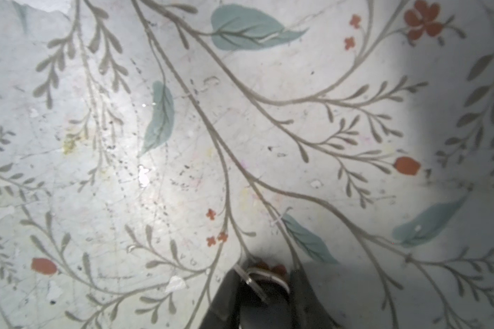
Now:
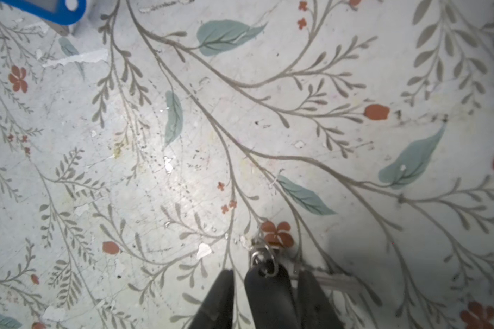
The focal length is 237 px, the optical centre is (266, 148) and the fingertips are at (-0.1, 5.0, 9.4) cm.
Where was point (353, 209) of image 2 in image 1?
[358, 262]
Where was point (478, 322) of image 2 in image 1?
out of view
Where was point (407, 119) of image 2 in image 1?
[435, 180]
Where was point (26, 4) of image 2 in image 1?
out of view
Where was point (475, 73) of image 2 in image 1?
out of view
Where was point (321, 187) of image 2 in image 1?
[330, 235]
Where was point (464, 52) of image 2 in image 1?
out of view
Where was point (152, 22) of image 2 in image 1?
out of view
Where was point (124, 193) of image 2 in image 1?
[74, 201]
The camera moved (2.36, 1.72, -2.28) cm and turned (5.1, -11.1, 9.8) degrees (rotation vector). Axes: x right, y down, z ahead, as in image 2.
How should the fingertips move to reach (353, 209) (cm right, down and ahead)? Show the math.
In image 1: (358, 262)
Lens distortion: small
Corrected for the turn = (358, 262) rotated by (-5.1, 11.1, -9.8) degrees = (446, 279)
Shift in x = 446 - 353 = 93 px
Pixels from centre = 446 - 266 = 180 px
Depth = (focal length · move right - pixels from centre · move ahead) / shift = (237 · 2.36 - 180 · (-2.28)) / 93 = (559.32 - (-410.4)) / 93 = 969.72 / 93 = 10.4 cm
Right of the camera ≈ 3.8 cm
Down from the camera ≈ 2.5 cm
From the fingertips = (right, down, depth) - fingertips = (3.8, 2.5, 10.4) - (-0.1, 5.0, 9.4) = (3.9, -2.5, 1.0) cm
Between the fingers? no
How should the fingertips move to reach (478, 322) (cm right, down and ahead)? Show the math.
In image 1: out of view, so can't triangulate
Estimated depth ≈ 10.0 cm
Right of the camera ≈ 9.0 cm
Down from the camera ≈ 6.9 cm
From the fingertips = (right, down, depth) - fingertips = (9.0, 6.9, 10.0) - (-0.1, 5.0, 9.4) = (9.1, 1.9, 0.6) cm
Between the fingers? no
